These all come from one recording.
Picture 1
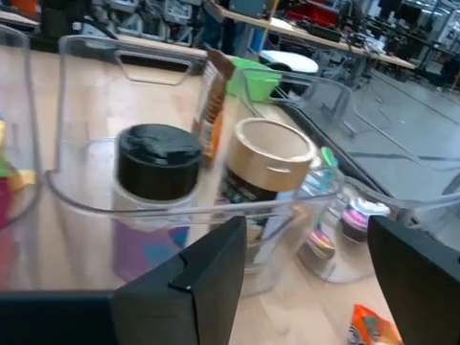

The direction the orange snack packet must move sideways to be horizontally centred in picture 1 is left.
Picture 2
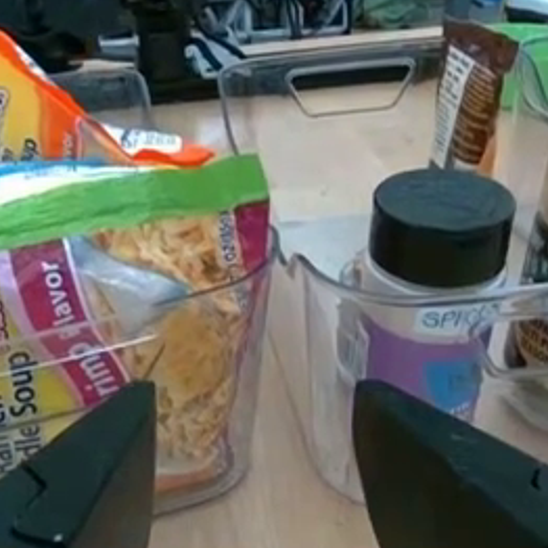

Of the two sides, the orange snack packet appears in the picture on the left.
